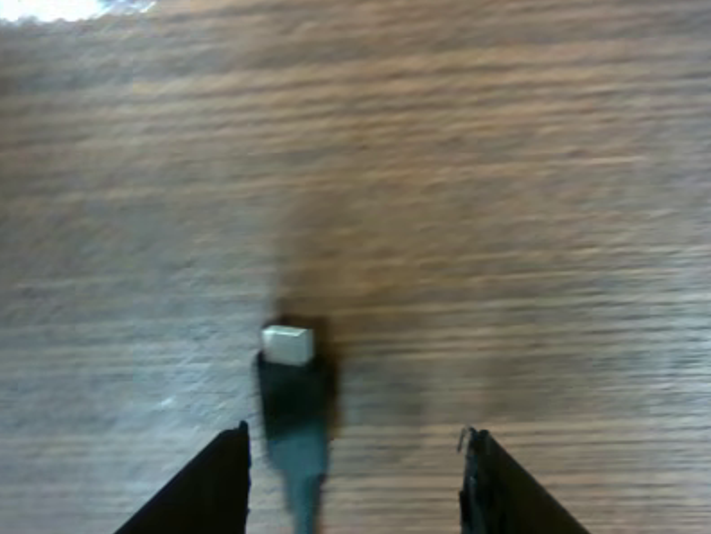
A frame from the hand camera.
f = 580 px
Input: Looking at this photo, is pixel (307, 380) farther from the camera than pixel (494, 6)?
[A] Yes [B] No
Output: A
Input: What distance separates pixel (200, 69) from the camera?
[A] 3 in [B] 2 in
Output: A
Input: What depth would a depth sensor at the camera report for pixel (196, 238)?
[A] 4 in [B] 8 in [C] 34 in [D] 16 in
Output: A
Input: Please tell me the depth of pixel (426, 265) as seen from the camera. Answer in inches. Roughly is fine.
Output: 4 in
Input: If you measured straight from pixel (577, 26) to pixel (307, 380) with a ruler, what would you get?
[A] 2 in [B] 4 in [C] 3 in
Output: C
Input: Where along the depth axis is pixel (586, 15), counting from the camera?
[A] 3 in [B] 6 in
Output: A
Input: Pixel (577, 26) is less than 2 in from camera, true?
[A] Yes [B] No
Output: B
